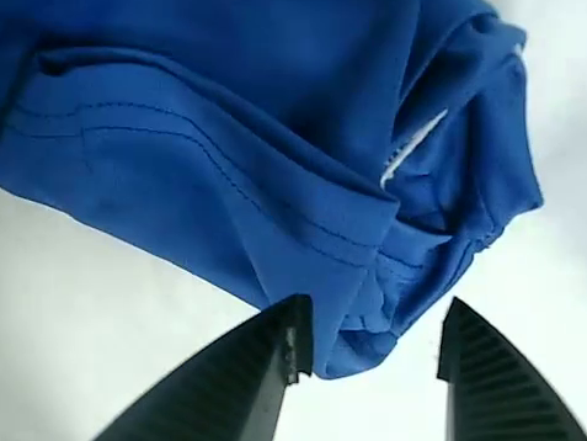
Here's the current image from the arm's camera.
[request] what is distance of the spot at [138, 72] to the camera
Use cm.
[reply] about 15.3 centimeters
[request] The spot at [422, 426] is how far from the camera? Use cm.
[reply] about 21.3 centimeters
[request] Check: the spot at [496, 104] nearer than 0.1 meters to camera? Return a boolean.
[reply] false
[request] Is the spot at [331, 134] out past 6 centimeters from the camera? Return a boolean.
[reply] true
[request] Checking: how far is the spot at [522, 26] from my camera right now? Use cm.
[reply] about 14.1 centimeters
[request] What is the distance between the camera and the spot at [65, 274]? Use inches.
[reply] about 7.9 inches
